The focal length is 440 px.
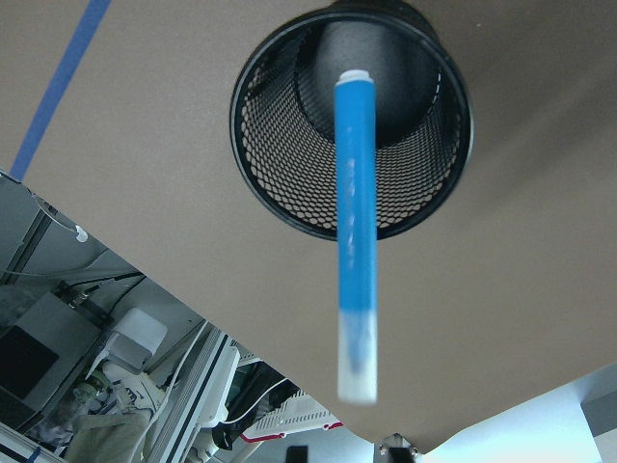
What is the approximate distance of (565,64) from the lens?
0.234 m

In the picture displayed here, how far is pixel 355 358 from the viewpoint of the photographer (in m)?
0.168

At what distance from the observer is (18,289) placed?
1.609 m

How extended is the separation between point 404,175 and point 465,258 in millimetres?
110

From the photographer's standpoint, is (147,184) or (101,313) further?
(101,313)

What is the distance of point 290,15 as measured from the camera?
0.811ft

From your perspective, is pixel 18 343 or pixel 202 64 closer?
pixel 202 64

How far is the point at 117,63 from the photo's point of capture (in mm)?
280

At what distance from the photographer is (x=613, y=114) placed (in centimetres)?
24.2

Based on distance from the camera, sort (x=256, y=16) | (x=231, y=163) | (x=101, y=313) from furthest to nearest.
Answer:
(x=101, y=313) → (x=231, y=163) → (x=256, y=16)

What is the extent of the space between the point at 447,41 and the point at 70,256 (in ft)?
4.958

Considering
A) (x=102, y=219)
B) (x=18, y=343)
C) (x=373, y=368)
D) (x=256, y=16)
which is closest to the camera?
(x=373, y=368)

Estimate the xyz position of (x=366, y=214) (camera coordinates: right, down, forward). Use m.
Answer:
(0.022, -0.006, 0.168)

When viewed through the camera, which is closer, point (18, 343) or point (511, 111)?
point (511, 111)

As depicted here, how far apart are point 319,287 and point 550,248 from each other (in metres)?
0.162

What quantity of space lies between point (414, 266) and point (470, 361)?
0.330 ft

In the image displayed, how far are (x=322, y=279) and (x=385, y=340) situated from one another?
7.5 cm

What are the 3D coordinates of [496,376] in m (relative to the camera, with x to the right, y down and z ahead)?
(0.150, 0.118, 0.356)

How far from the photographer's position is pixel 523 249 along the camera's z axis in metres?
0.294

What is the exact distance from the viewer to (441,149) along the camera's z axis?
20.1cm

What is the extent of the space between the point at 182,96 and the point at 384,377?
27.3 centimetres

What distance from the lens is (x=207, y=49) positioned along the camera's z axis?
0.870ft

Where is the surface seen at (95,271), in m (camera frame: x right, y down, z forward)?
(-0.711, 0.139, 1.485)
